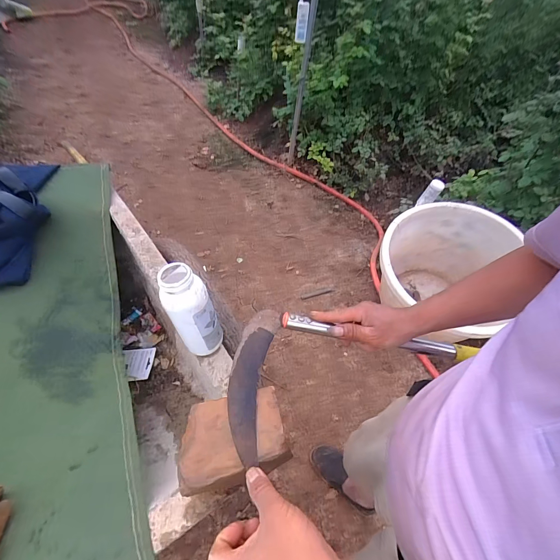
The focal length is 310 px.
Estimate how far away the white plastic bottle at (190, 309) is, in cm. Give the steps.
Edges: (166, 264), (211, 354)
True size ≈ 16.1 cm
Size in pixels = sqrt((211 - 166)^2 + (354 - 264)^2) = 101 px
Depth = focal length * true size / size in pixels = 310 * 16.1 / 101 = 49.4 cm
